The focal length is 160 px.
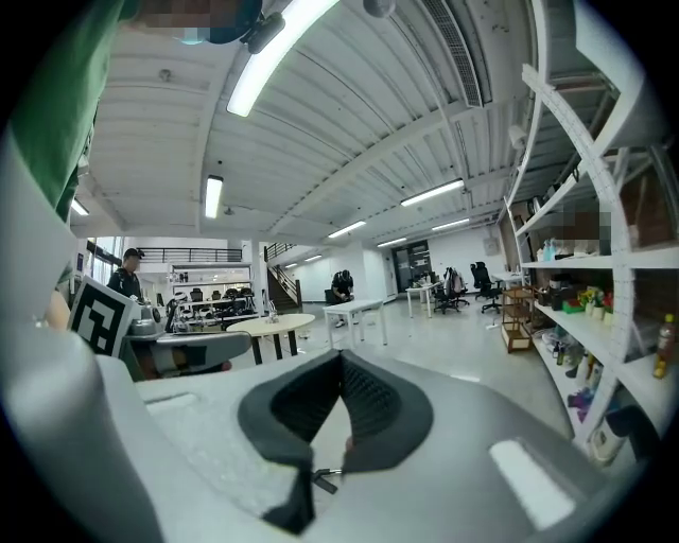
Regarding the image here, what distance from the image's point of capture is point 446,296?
12.143 feet

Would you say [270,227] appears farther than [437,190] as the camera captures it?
Yes

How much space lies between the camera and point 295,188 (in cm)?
269.4

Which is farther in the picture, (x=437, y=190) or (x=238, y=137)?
(x=437, y=190)

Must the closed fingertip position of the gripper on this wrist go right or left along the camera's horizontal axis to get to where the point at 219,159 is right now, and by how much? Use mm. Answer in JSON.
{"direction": "left", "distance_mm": 1633}

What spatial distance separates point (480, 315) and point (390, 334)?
2.152 metres

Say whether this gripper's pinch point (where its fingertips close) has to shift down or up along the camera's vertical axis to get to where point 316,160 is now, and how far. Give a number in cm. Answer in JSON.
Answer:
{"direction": "up", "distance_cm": 168.8}

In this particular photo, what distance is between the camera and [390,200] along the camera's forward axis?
11.693 ft

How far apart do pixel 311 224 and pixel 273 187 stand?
183.1 cm

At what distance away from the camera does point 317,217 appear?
4076 mm

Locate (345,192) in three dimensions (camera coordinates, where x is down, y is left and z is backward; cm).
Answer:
(-159.4, -9.4, -305.3)

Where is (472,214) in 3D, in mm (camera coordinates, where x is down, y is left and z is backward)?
(-1709, -4035, -3904)

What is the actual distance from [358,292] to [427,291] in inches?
98.39

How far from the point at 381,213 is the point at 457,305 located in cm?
342.8

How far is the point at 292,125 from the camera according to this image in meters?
1.409

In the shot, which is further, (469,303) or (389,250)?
(389,250)

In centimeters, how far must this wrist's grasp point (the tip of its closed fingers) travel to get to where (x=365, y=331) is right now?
353.5

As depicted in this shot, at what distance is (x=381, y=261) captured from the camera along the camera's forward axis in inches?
235.32

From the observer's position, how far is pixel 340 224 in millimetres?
4735

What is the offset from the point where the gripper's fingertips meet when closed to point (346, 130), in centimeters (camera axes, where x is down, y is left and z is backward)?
(-178.3, -7.7, -149.1)

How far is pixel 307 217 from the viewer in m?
3.992

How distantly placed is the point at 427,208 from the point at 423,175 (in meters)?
1.647

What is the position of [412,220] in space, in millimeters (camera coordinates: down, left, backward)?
(-1647, -2326, -4807)

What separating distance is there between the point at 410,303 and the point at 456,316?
3.949 ft

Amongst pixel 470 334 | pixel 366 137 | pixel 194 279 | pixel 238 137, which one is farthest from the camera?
pixel 194 279

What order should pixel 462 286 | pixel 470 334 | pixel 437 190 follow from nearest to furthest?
pixel 470 334
pixel 437 190
pixel 462 286

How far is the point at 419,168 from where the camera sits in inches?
93.01
